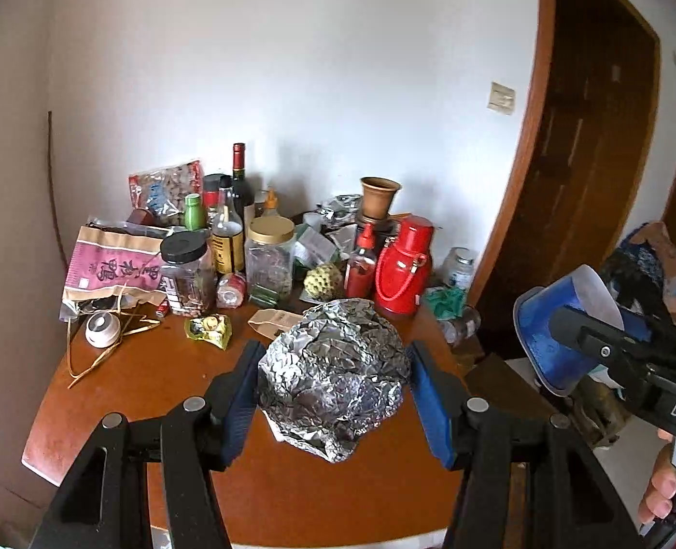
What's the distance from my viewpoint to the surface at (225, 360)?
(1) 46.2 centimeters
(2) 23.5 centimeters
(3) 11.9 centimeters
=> 1
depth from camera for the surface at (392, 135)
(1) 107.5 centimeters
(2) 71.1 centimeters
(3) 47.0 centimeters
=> 2
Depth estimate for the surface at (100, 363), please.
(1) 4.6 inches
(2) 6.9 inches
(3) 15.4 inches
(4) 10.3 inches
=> 3
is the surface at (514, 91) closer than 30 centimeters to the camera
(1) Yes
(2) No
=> 2
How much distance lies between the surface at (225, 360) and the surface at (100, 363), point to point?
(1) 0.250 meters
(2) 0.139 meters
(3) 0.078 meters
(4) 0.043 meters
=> 1
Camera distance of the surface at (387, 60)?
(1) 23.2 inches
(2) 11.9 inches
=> 1
